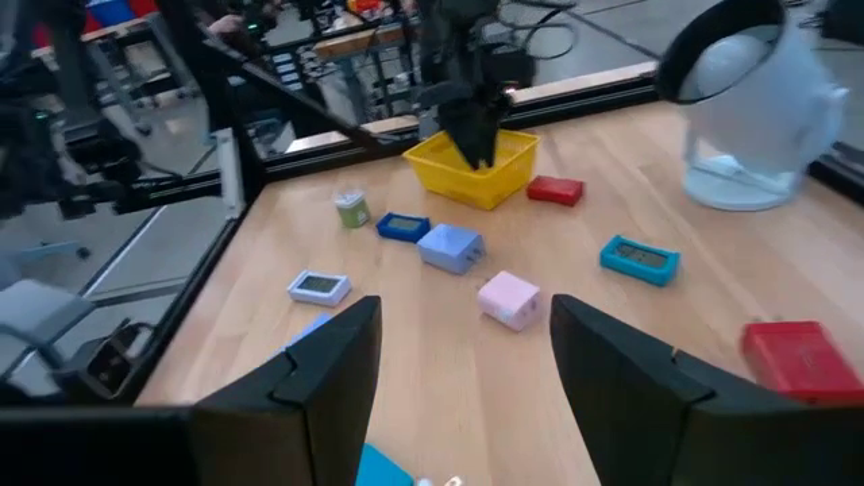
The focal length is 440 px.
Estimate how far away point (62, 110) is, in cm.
67.3
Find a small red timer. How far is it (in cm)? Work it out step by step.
Pixel: (554, 189)
Opposite edges: (529, 185), (580, 194)
Apparent size = √((580 - 529)² + (194 - 185)²) = 52 px
True size ≈ 6.4 cm
Depth = focal length · true size / apparent size = 440 · 6.4 / 52 = 54.2 cm
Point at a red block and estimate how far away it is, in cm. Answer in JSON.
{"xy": [799, 366], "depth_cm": 27.9}
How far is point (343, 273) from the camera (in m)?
0.509
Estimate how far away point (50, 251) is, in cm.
260.7
